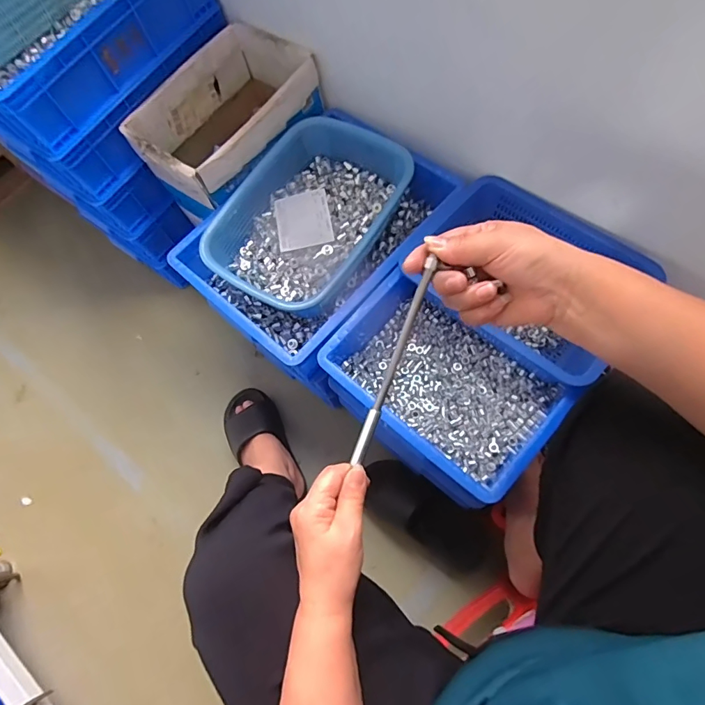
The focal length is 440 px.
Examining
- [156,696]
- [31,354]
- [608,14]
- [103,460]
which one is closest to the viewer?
[608,14]

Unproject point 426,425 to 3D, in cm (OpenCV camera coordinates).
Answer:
(11.0, 10.8, 64.3)

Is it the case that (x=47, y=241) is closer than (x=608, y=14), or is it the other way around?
(x=608, y=14)

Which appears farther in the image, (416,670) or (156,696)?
(156,696)

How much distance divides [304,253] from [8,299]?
91.3cm

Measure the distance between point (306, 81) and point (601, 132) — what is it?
0.465 m

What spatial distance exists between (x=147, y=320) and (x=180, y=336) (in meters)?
0.106

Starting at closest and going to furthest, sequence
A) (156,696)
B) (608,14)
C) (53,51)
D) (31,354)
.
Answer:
(608,14) < (53,51) < (156,696) < (31,354)

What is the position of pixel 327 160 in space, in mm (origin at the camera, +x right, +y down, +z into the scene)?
(-46, -357, 809)

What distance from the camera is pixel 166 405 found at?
1.007 m

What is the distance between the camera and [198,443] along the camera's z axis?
97.5 centimetres

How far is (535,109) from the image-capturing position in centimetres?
59.7

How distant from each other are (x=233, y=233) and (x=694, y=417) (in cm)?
68.0

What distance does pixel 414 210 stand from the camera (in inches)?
30.03

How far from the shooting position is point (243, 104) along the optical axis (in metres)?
0.907

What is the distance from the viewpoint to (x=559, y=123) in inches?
23.24

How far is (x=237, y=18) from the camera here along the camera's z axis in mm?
797

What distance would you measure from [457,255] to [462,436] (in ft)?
1.127

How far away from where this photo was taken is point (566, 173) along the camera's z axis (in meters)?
0.639

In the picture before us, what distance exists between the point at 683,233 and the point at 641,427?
0.354 metres

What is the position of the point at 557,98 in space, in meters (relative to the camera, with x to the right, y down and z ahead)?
(0.267, -0.330, 0.567)

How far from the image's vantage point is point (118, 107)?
72.8 cm

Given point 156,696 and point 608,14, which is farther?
point 156,696
